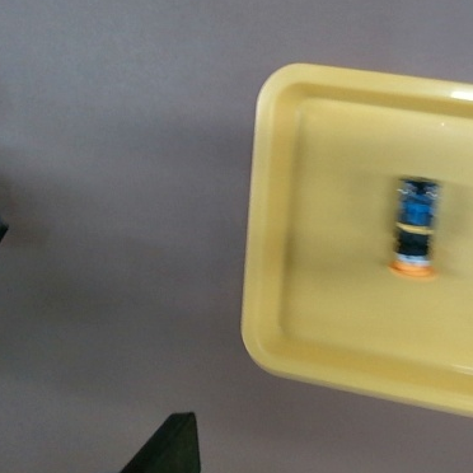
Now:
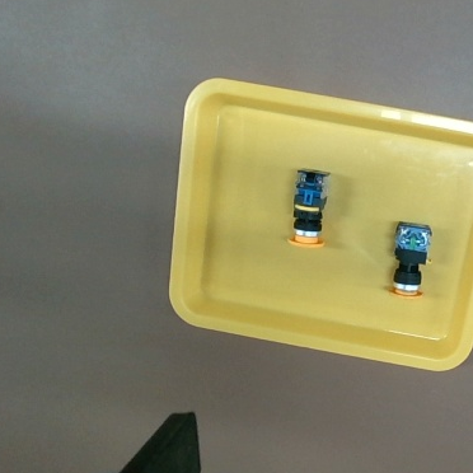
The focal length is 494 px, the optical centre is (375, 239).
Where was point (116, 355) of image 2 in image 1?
[182, 398]
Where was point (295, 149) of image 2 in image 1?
[395, 151]
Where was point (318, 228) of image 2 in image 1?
[426, 252]
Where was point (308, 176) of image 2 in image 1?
[414, 186]
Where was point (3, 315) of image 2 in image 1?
[59, 350]
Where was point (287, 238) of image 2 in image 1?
[386, 264]
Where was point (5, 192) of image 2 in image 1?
[56, 211]
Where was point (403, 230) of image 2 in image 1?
out of view
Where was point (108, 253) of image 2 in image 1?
[171, 281]
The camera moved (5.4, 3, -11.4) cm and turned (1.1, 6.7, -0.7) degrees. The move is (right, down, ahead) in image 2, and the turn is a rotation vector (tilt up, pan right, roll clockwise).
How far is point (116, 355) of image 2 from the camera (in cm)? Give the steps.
Match in image 1: (182, 398)
Lens distortion: small
Corrected for the turn = (182, 398) rotated by (-1.1, -6.7, 0.7) degrees = (108, 415)
Shift in y = 415 - 355 = 60 px
Pixels from centre = 415 - 239 = 176 px
Depth = (focal length * move down - pixels from centre * move ahead) / shift = (494 * 3 - 176 * (-11.4)) / 60 = (1482 - (-2006.4)) / 60 = 3488.4 / 60 = 58.1 cm
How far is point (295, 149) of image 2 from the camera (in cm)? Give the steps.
Match in image 1: (395, 151)
Lens distortion: small
Corrected for the turn = (395, 151) rotated by (-1.1, -6.7, 0.7) degrees = (338, 160)
Shift in x = 338 - 295 = 43 px
Pixels from centre = 338 - 375 = -37 px
Depth = (focal length * move right - pixels from centre * move ahead) / shift = (494 * 5.4 - (-37) * (-11.4)) / 43 = (2667.6 - 421.8) / 43 = 2245.8 / 43 = 52.2 cm
